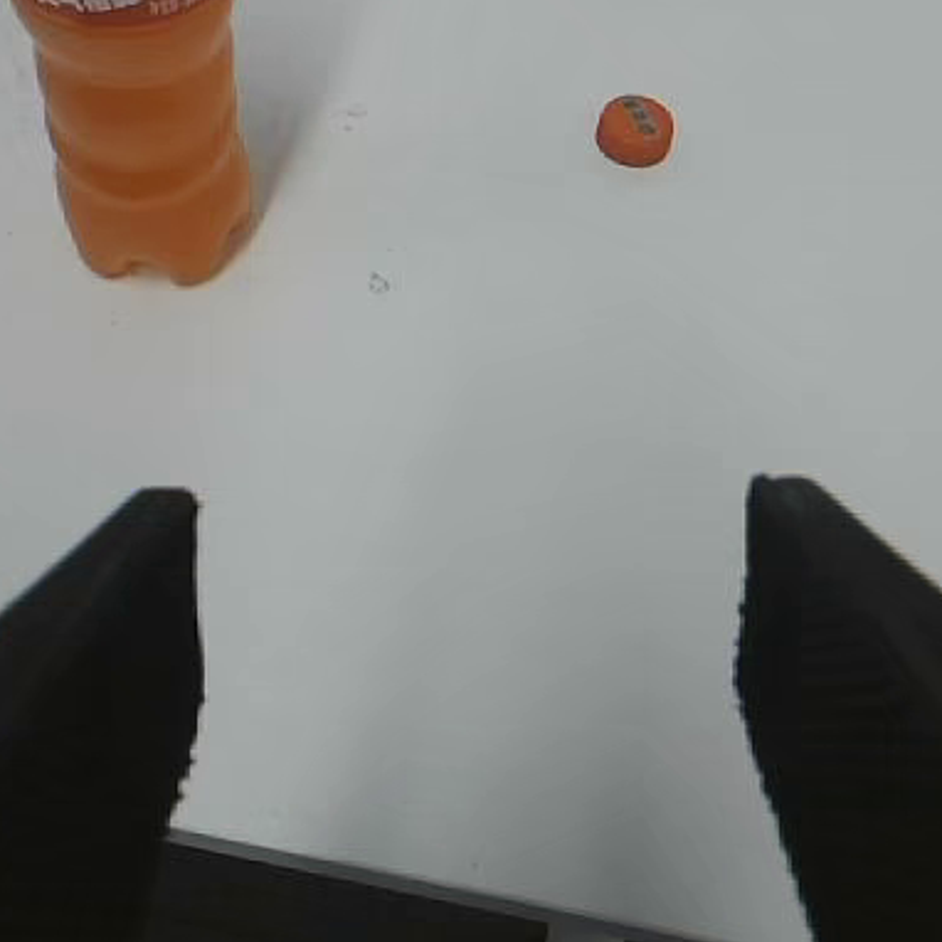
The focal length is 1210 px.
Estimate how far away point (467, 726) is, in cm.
33.9
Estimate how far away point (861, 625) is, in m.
0.091
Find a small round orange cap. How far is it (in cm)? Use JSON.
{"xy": [637, 124], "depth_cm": 47.1}
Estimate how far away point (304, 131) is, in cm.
46.9
